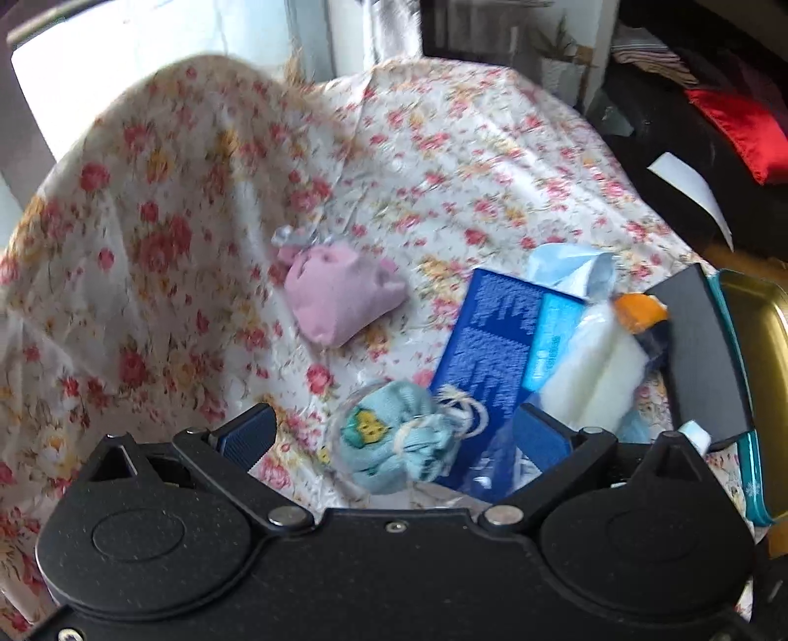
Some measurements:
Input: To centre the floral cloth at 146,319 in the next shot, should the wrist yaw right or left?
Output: left
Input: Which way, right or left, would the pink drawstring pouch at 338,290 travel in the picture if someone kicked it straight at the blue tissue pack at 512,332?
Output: right
